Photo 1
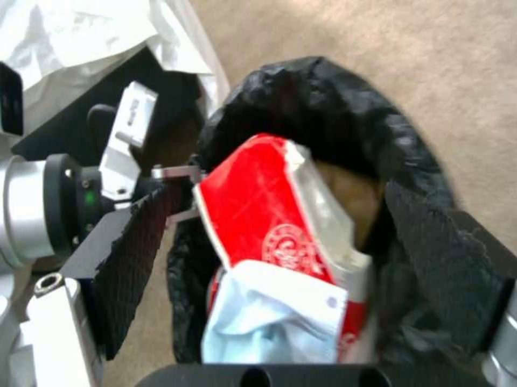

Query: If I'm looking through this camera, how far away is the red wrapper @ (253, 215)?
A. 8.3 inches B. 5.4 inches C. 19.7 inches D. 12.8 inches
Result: A. 8.3 inches
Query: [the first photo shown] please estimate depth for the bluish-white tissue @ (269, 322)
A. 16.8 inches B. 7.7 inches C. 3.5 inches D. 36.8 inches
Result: B. 7.7 inches
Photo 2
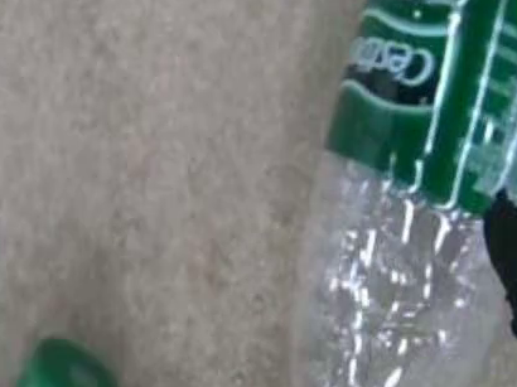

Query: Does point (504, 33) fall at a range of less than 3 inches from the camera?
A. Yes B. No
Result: B. No
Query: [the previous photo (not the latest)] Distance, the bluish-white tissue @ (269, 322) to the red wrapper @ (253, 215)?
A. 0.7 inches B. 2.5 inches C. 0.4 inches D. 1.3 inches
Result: B. 2.5 inches
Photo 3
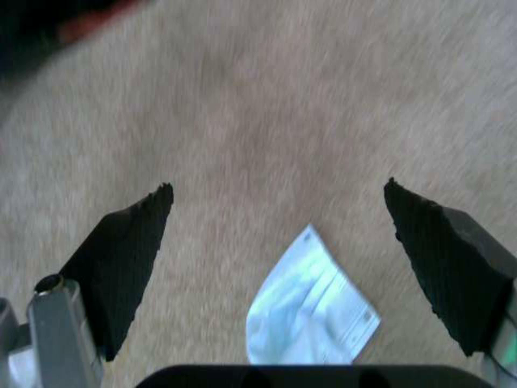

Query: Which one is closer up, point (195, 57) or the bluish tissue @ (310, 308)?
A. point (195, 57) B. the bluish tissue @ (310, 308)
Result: B. the bluish tissue @ (310, 308)
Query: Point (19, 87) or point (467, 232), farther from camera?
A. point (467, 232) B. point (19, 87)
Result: B. point (19, 87)
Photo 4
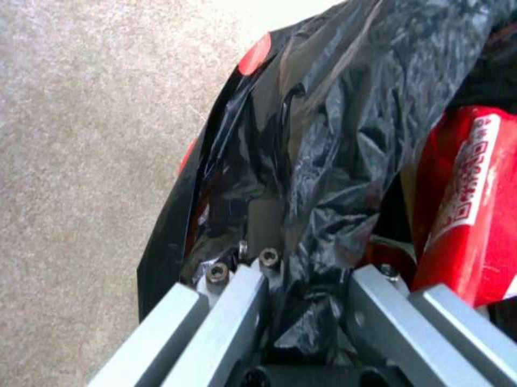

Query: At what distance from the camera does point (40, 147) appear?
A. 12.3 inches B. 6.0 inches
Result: A. 12.3 inches
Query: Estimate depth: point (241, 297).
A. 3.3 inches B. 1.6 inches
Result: A. 3.3 inches
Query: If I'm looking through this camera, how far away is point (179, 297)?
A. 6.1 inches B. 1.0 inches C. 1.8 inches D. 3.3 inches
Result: D. 3.3 inches
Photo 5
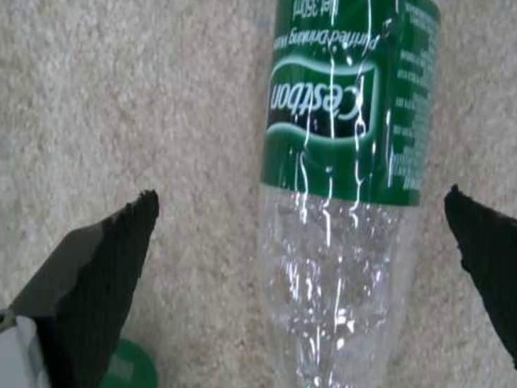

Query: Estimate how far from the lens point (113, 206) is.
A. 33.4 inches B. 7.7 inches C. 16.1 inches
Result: B. 7.7 inches
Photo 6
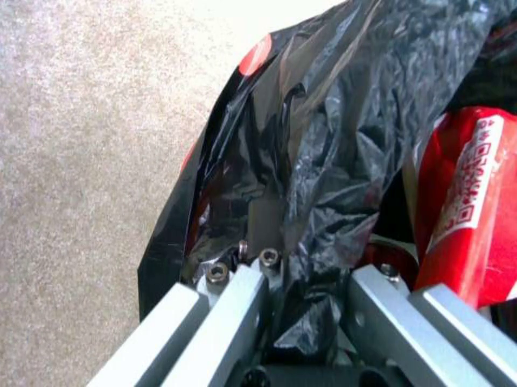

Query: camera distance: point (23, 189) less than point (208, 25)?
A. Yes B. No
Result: A. Yes
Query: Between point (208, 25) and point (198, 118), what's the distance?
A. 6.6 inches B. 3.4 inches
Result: A. 6.6 inches
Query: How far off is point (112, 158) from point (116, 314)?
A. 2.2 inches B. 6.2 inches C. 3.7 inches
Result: B. 6.2 inches
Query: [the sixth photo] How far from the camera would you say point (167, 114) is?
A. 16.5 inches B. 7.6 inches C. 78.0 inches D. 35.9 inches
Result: A. 16.5 inches
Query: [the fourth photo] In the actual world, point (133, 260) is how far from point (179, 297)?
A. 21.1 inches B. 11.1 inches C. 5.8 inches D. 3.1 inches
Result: B. 11.1 inches
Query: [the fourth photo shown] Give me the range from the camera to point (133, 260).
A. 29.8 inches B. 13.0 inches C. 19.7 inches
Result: B. 13.0 inches
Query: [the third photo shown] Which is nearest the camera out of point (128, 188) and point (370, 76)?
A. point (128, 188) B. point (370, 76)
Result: B. point (370, 76)
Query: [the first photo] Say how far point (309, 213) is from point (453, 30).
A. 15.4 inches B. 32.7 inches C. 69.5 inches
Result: B. 32.7 inches
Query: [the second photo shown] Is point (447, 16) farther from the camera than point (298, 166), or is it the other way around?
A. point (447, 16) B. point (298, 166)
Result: B. point (298, 166)
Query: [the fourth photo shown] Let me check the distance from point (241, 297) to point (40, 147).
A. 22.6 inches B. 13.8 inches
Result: B. 13.8 inches
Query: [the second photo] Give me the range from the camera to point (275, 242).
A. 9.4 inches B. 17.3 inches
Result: A. 9.4 inches
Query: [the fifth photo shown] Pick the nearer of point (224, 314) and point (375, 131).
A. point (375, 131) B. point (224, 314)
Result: A. point (375, 131)
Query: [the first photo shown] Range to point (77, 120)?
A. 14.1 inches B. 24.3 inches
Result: B. 24.3 inches
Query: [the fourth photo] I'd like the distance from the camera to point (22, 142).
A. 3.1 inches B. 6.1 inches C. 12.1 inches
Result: C. 12.1 inches
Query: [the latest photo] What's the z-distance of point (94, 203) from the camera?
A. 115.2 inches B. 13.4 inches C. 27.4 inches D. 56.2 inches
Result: B. 13.4 inches
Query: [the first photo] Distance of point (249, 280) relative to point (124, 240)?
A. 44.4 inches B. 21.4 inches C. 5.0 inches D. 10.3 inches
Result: C. 5.0 inches
